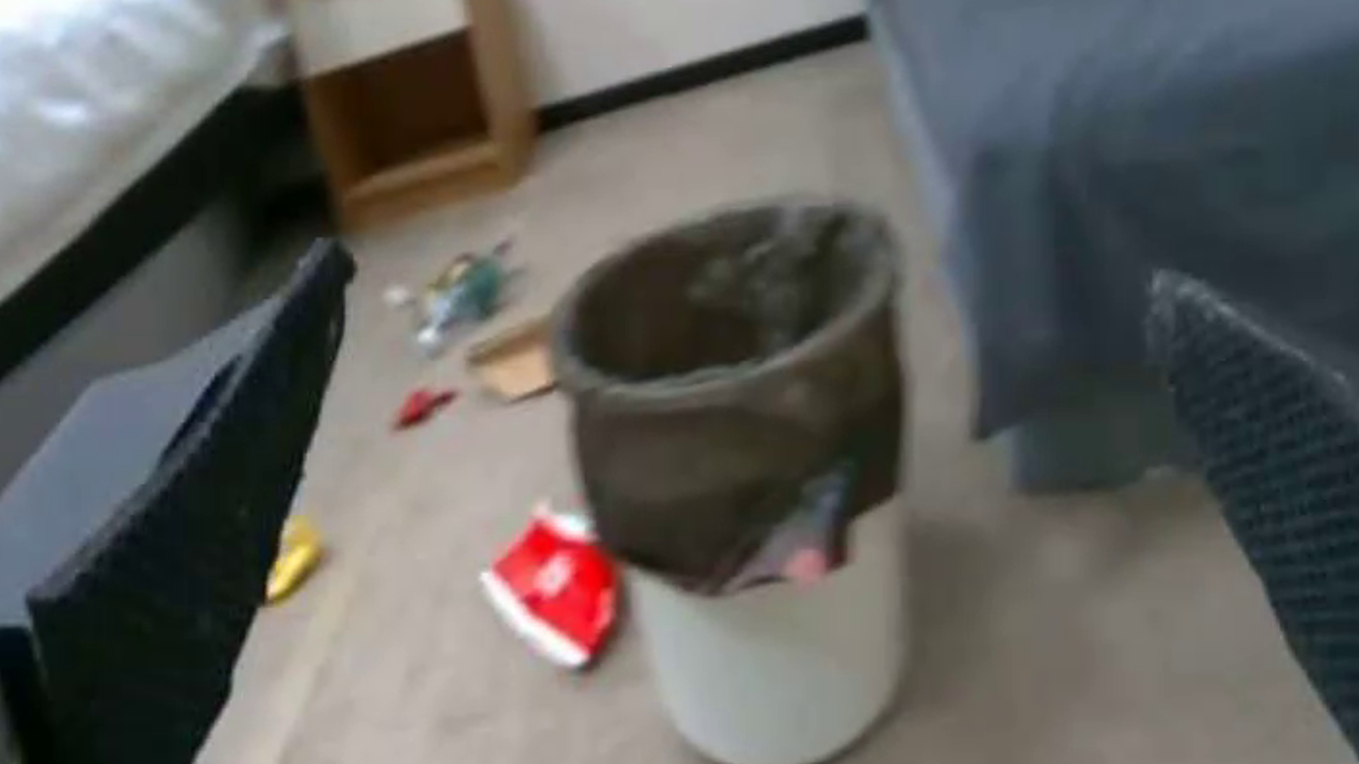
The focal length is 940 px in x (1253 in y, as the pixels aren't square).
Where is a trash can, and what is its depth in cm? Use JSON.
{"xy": [724, 330], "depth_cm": 78.4}
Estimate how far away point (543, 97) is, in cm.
222.5
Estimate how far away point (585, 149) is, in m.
2.042
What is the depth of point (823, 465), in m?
0.573
